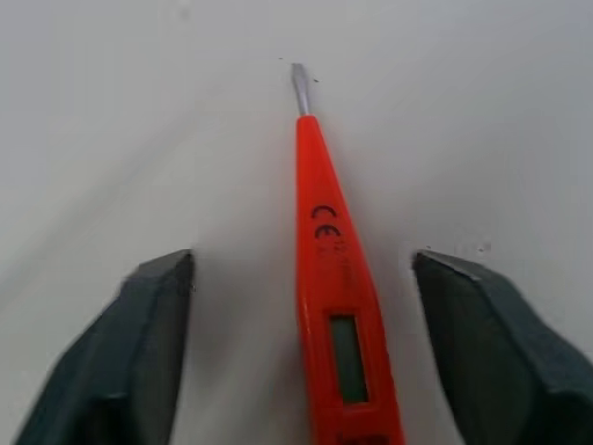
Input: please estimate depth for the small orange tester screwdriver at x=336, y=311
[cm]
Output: I'd estimate 9.2cm.
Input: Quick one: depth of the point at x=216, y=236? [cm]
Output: The camera is 10.5cm from the point at x=216, y=236.
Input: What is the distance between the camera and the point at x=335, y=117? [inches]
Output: It's about 4.8in away.
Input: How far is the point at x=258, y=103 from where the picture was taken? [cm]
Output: Roughly 12.1cm.
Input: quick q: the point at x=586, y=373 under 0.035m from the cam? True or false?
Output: False
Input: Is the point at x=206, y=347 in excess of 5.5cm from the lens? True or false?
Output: True
